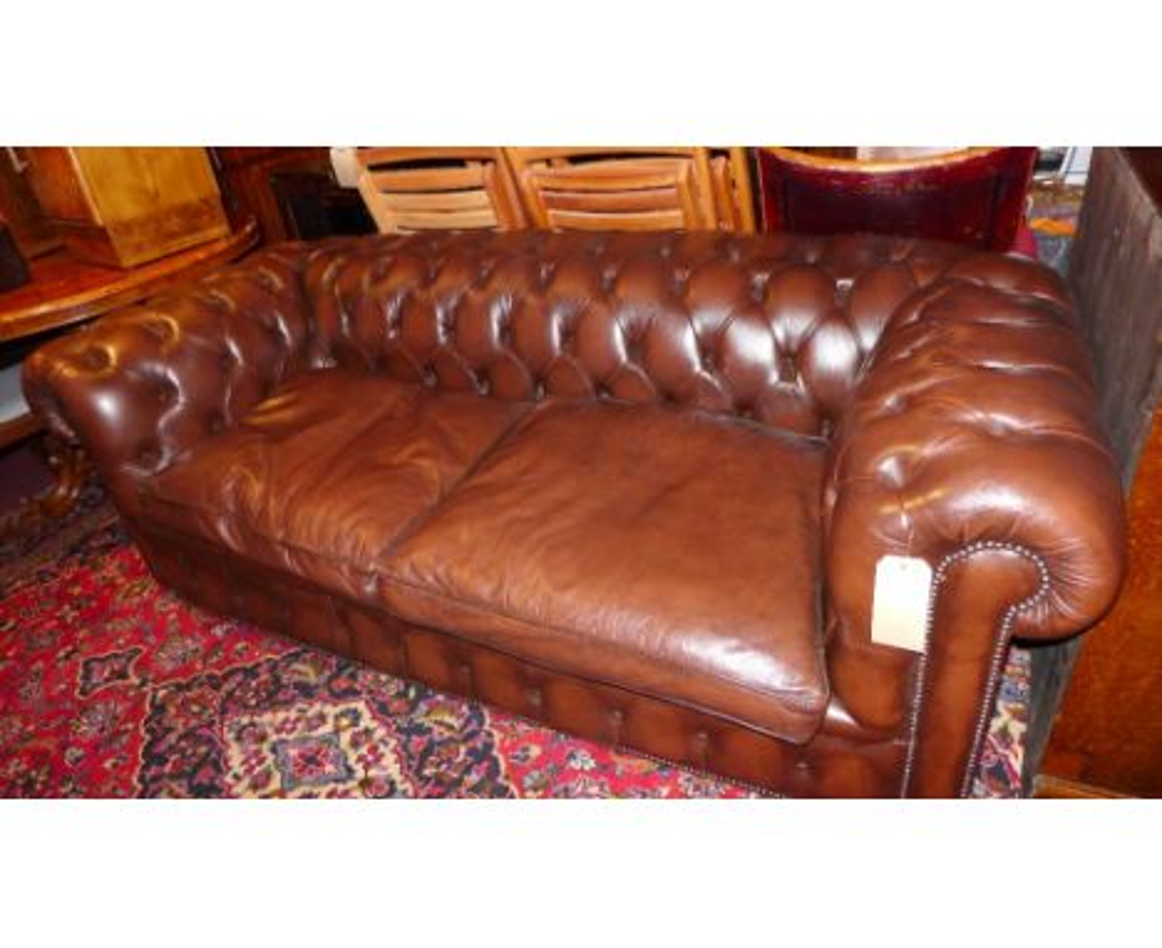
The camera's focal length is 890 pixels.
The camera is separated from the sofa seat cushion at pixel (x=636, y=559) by 144 cm.
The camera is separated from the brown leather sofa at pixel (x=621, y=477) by 164 cm.
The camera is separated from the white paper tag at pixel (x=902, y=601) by 116 cm.
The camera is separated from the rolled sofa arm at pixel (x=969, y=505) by 109 cm.
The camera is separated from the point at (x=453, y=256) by 204 cm.
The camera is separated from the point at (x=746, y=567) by 140 cm.
